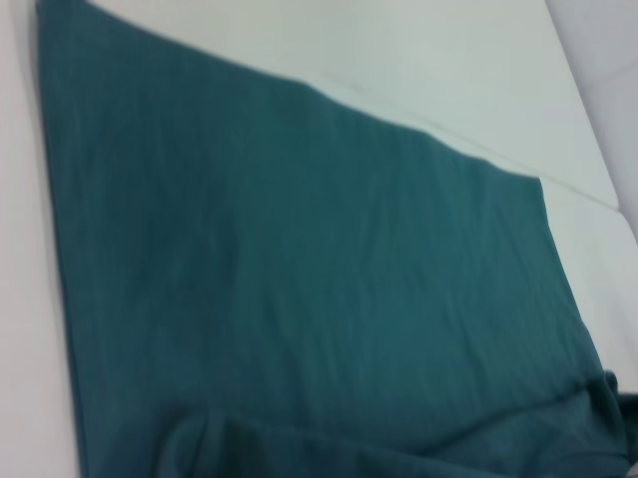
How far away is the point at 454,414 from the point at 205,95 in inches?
10.20

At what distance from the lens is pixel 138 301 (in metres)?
0.273

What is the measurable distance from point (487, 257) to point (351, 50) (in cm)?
20.9

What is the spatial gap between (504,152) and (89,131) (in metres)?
0.470

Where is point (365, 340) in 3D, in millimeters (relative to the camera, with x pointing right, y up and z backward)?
(33, -60, -372)

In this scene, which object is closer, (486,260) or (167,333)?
(167,333)

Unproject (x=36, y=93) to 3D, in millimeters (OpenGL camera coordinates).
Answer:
(-126, 69, -280)

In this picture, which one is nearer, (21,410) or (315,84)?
(21,410)

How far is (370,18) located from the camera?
53.9cm

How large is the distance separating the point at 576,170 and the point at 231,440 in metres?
0.665

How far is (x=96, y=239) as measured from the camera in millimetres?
270

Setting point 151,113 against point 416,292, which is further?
point 416,292

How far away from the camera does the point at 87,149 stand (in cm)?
28.4

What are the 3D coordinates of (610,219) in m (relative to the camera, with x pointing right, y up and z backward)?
(0.397, 0.031, -0.815)

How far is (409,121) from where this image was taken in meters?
0.519

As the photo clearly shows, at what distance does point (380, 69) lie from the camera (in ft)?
1.699

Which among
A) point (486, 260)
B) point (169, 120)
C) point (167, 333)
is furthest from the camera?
point (486, 260)

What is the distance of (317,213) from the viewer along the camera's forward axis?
38.4 centimetres

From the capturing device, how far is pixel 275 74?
41.0 cm

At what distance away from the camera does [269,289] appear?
0.330 meters

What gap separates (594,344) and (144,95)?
50.9cm

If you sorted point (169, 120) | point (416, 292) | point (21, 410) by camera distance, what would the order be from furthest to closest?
point (416, 292) > point (169, 120) > point (21, 410)

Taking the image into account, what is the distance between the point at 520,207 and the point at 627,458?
24.9 cm
